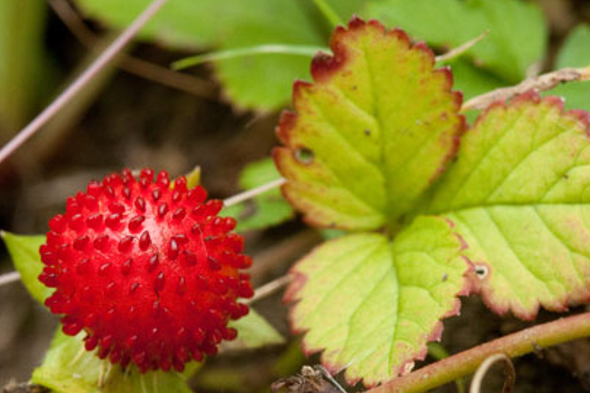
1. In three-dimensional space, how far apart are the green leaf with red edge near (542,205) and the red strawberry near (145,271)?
Approximately 26 millimeters.
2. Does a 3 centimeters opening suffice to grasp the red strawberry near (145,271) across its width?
Yes
